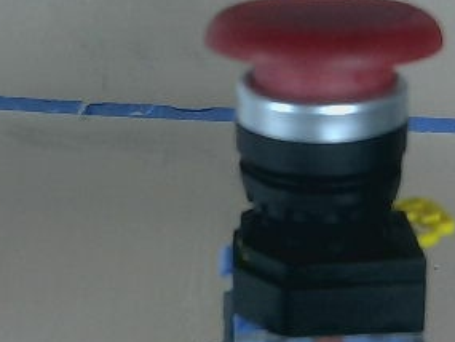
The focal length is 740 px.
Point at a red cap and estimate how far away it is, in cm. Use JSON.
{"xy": [316, 48], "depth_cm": 12.0}
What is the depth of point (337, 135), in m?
0.122
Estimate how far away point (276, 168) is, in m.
0.127
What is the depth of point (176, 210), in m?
0.483
